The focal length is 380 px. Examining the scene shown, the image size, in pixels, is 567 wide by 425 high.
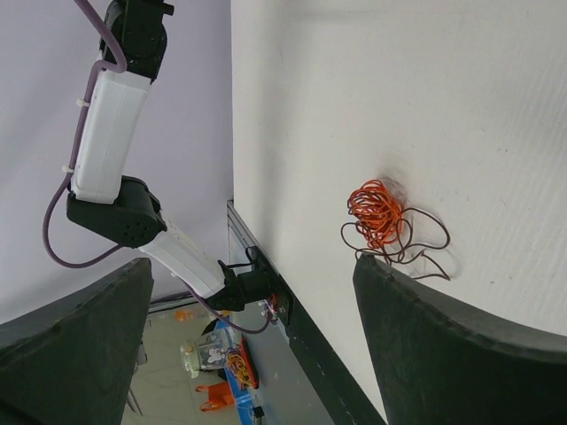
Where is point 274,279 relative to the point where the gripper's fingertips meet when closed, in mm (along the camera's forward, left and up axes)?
(608, 8, -113)

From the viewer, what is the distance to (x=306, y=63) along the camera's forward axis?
51.6 centimetres

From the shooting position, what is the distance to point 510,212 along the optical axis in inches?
11.08

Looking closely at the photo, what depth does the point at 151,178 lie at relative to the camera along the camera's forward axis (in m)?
0.904

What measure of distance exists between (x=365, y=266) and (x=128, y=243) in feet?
1.509

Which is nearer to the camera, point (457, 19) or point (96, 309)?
point (96, 309)

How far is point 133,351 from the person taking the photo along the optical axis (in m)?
0.120

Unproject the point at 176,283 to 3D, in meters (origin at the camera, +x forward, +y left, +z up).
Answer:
(1.069, 0.306, -0.203)

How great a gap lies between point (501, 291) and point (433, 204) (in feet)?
0.293

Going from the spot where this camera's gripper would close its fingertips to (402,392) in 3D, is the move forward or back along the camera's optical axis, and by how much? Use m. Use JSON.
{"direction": "back", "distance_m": 0.044}

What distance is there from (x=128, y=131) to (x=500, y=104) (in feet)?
1.227

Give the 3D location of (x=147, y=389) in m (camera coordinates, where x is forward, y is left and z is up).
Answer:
(2.883, 1.063, -1.378)

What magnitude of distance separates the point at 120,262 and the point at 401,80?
873 mm

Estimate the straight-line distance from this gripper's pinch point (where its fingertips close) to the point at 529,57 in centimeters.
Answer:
23.0

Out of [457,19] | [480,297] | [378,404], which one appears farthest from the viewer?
[378,404]

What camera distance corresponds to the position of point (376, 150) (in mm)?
407

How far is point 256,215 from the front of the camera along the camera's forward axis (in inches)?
32.10

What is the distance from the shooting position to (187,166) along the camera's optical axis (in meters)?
0.925

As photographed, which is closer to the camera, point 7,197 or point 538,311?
point 538,311

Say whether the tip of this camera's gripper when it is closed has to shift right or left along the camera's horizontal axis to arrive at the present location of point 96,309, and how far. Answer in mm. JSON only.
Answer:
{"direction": "left", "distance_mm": 35}

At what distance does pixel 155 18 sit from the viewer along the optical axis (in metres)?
0.377

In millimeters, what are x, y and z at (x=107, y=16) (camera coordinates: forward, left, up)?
(388, 185, 206)

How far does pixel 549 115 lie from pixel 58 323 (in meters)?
0.284

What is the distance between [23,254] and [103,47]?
703 mm

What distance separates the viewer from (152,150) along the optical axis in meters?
0.872

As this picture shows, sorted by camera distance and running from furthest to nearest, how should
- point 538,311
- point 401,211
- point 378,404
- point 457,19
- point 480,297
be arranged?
1. point 378,404
2. point 401,211
3. point 480,297
4. point 457,19
5. point 538,311
